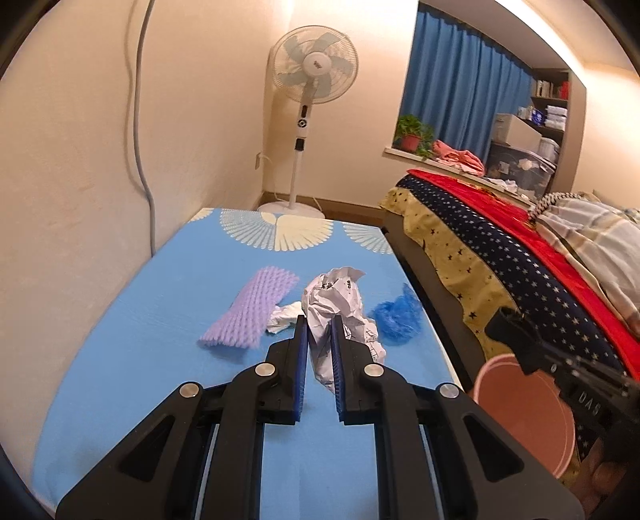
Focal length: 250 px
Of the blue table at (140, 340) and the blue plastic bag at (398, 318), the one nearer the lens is the blue table.
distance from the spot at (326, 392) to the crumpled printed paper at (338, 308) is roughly 0.154 metres
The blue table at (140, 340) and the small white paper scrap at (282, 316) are 0.181 metres apart.
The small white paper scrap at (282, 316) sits 0.291 metres from the camera.
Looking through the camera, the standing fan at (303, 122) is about 1.137 metres away.
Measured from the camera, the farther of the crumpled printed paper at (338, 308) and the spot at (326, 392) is the spot at (326, 392).
